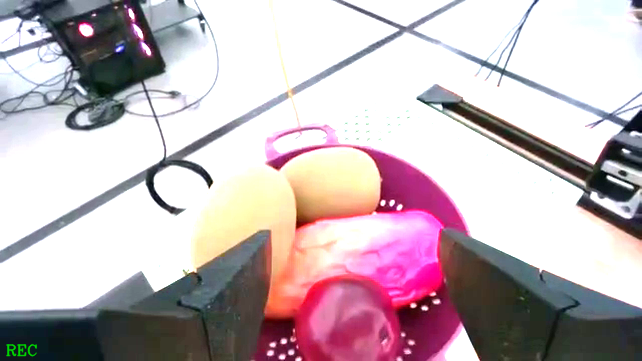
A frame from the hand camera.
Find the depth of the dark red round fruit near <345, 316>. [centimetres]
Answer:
13.0 cm, roughly.
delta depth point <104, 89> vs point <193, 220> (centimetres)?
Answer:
176.9 cm farther.
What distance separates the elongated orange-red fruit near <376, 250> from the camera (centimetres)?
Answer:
That's 17.2 cm.
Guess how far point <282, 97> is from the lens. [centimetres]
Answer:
Depth: 198.3 cm.
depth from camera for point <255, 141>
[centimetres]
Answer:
Maybe 174.8 cm.
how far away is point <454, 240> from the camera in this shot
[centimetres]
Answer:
It's 9.5 cm away.
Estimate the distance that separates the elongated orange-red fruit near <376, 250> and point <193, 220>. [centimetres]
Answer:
Around 16.7 cm, point to point.
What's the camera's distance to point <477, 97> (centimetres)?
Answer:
Somewhere near 61.6 cm.
